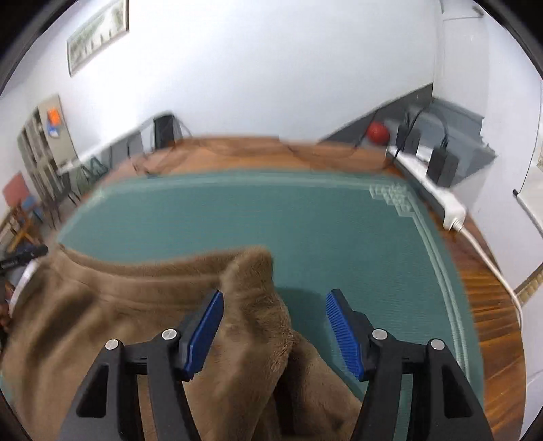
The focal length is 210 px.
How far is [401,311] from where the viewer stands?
0.16 m

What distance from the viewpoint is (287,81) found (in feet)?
4.32

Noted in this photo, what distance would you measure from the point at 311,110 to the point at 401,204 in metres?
1.57

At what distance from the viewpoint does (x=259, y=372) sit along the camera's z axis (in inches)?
4.11

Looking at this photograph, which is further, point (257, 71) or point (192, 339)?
point (257, 71)

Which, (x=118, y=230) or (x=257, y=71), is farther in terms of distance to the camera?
(x=257, y=71)

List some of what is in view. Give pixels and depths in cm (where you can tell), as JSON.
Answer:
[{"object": "white power strip", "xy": [438, 193], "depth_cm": 25.9}, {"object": "towel", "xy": [102, 322]}]

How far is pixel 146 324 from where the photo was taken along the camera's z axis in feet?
0.48

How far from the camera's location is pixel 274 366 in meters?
0.11

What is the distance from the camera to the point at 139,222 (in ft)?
0.93

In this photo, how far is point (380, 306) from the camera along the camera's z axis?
17.1 cm

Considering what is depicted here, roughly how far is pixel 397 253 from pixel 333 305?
0.519 ft

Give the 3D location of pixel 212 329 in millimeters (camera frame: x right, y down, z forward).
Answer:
(-29, 42, 88)

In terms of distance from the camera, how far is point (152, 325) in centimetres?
14.6

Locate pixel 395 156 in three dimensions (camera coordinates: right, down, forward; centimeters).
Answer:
(25.8, -17.8, 36.9)

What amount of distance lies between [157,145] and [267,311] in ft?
6.88

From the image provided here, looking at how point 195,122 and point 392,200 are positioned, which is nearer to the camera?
point 392,200

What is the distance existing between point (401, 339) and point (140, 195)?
468mm
